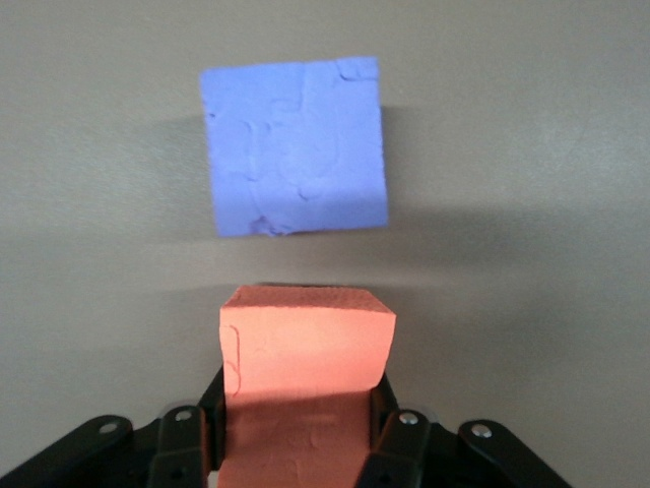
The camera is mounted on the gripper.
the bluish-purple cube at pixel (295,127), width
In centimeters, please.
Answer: Roughly 6.0 cm
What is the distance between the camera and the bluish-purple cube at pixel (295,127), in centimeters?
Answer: Roughly 13.6 cm
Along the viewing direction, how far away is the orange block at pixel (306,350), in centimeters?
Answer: Roughly 13.3 cm
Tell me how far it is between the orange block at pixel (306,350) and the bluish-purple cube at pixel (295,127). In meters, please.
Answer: Roughly 0.076 m
